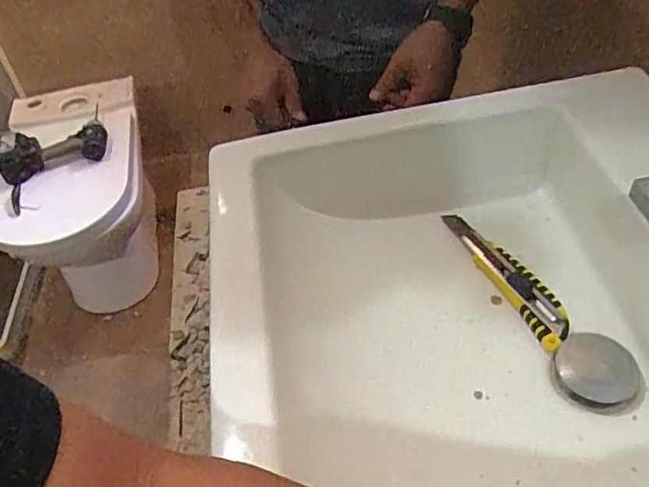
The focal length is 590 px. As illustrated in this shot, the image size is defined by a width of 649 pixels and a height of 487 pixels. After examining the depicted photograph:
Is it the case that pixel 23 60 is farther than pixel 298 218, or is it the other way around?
pixel 23 60

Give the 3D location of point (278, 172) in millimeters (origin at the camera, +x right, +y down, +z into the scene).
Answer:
(-47, -73, 604)

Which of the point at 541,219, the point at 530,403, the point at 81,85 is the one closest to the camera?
the point at 530,403

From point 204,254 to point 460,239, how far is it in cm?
31.1

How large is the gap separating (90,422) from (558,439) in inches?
14.03

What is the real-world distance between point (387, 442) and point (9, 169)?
4.842 feet

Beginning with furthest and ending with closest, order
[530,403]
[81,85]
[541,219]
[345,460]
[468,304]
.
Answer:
1. [81,85]
2. [541,219]
3. [468,304]
4. [530,403]
5. [345,460]

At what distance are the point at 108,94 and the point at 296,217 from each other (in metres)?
1.563

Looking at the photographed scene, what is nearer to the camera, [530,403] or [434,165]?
[530,403]

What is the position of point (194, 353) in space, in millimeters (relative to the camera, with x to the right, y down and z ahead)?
(-139, 117, 628)

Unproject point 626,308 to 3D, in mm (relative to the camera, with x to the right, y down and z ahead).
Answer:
(261, 56, 506)

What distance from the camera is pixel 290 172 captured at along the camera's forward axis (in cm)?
60.7

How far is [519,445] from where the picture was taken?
465 mm

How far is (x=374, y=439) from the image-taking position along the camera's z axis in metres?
0.443

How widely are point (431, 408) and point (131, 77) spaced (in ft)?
5.821

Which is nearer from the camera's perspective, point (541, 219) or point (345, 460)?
point (345, 460)

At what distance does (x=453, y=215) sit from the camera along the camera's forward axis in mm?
635

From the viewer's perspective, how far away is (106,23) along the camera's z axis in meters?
1.978

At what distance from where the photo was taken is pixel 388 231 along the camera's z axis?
623 millimetres

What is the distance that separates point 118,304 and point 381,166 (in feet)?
4.225

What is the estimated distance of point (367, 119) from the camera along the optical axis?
24.01 inches

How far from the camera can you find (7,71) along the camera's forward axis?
2.121 meters

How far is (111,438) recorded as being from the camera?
0.288 metres
